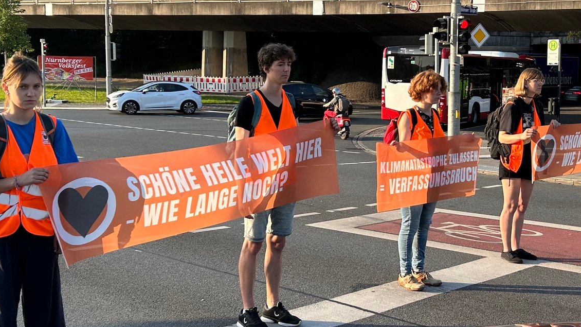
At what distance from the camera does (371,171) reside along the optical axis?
15.0 metres

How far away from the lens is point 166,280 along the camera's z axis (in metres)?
6.79

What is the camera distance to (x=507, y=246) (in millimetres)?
7204

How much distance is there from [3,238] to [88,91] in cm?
4154

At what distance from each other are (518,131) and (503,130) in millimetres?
135

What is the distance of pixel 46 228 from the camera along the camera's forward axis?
4221 mm

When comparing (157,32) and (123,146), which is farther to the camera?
(157,32)

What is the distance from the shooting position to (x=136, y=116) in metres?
31.0

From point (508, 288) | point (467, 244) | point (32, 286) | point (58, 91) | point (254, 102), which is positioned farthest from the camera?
point (58, 91)

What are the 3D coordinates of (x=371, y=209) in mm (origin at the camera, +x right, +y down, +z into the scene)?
(1135, 647, 10397)

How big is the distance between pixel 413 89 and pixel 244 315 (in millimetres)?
2335

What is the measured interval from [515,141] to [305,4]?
31609 millimetres

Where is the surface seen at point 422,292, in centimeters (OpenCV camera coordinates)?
(111, 108, 618)

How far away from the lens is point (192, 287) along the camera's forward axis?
6.57 metres

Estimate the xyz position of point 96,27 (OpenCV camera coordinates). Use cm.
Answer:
(-1239, -880, 4938)

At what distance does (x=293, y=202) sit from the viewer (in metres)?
5.56

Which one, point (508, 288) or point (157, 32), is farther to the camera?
point (157, 32)

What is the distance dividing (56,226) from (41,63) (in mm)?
39119

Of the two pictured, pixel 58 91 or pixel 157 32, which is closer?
pixel 58 91

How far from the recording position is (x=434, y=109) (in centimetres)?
656

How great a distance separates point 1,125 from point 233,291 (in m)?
2.84

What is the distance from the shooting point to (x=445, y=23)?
18.0 meters

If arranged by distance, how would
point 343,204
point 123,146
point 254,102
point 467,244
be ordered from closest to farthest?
point 254,102 → point 467,244 → point 343,204 → point 123,146
